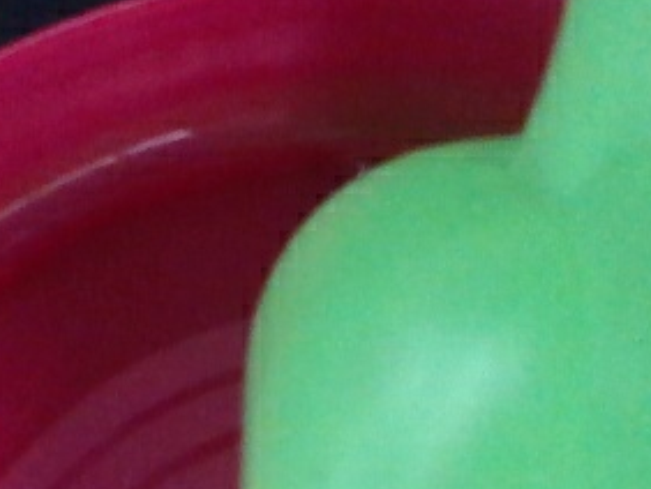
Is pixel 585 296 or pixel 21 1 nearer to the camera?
pixel 585 296

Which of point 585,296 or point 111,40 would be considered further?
point 111,40

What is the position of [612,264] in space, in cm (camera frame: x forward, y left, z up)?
(8.5, -1.7, -0.1)

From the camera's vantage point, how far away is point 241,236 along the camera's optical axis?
16.6 cm

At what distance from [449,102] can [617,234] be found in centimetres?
7.8

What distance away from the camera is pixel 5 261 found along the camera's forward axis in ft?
0.534

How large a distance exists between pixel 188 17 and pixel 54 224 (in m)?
0.030

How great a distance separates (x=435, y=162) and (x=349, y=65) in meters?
0.057

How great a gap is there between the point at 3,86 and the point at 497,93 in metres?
0.055

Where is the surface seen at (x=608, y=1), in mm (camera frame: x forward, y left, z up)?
(87, -17, 14)

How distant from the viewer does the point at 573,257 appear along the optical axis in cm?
8.8

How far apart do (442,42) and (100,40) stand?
1.46 inches

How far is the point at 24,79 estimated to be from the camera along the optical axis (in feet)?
0.500

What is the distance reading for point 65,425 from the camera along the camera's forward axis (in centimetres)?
16.5

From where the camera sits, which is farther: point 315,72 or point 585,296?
point 315,72

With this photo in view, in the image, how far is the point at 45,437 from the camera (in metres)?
0.165

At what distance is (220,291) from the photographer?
0.544 ft

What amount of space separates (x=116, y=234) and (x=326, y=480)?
0.257 ft

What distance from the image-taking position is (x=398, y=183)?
0.103 metres

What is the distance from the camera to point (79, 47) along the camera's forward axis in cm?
15.2

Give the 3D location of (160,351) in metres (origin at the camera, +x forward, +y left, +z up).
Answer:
(0.166, 0.020, -0.013)
